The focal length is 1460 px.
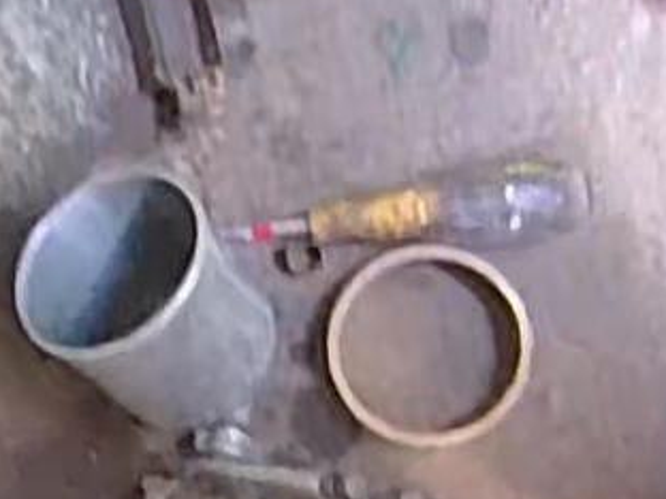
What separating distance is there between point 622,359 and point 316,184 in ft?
0.49

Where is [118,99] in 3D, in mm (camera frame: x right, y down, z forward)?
(-95, -67, 651)

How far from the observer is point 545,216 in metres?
0.62

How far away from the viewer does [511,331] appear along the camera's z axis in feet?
2.09

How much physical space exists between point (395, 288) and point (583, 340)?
0.272ft

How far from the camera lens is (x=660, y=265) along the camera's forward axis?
0.65m

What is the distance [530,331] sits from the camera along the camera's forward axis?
2.103 feet

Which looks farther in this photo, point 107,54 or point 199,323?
point 107,54

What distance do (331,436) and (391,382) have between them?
3.6 cm

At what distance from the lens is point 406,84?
2.140ft

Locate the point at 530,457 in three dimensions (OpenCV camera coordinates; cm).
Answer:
(8.4, 9.0, 64.8)

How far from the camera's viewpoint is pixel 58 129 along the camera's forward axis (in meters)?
0.65

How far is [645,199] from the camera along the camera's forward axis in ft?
2.15

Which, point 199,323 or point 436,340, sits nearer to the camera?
point 199,323

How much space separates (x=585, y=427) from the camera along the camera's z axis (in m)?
0.65

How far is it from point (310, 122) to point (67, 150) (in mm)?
109

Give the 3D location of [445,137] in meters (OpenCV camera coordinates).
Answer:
(0.047, -0.048, 0.652)

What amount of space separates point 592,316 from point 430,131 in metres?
0.11

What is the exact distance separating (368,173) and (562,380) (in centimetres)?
12.2

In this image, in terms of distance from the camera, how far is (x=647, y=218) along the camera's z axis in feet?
2.15
